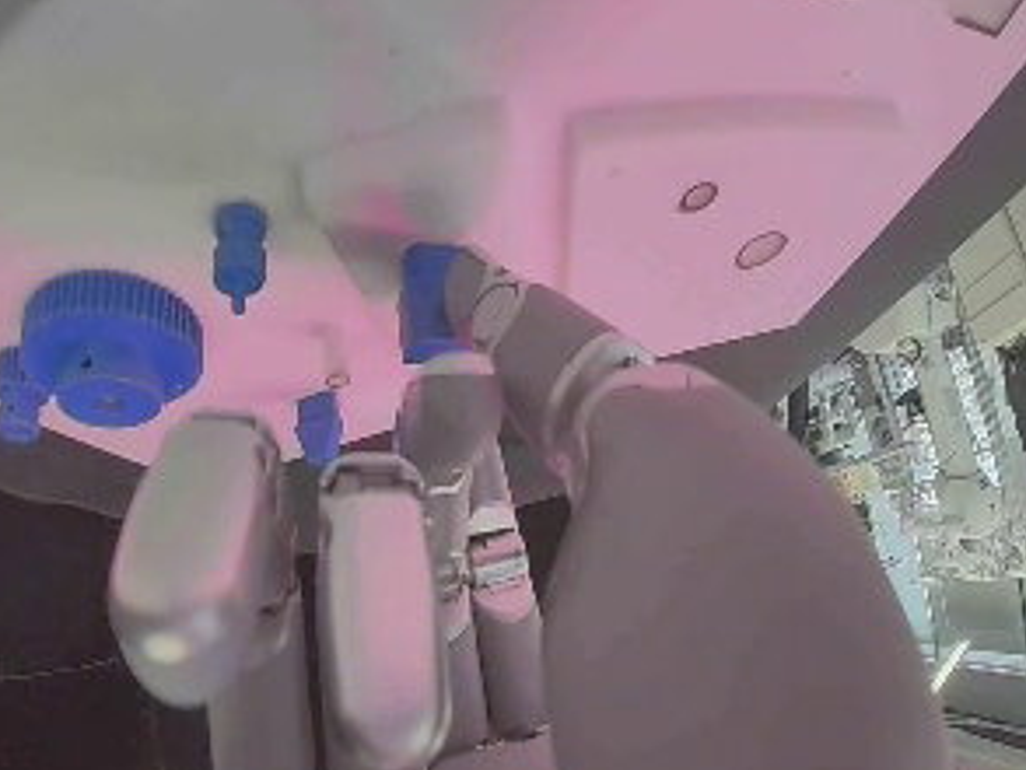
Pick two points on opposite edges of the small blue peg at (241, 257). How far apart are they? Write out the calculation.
Physical span ≈ 2.4 cm
Endpoints: (241, 201), (241, 313)
Apparent span = 313 - 201 = 112 px
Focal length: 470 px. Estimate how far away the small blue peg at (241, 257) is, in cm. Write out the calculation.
Depth = focal length · physical span / apparent span = 470 · 2.4 / 112 = 10.1 cm
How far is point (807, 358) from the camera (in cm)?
37.8
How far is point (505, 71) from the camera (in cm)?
9.0
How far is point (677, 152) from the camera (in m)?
0.117
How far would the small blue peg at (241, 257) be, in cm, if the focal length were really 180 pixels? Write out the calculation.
Depth = focal length · physical span / apparent span = 180 · 2.4 / 112 = 3.9 cm
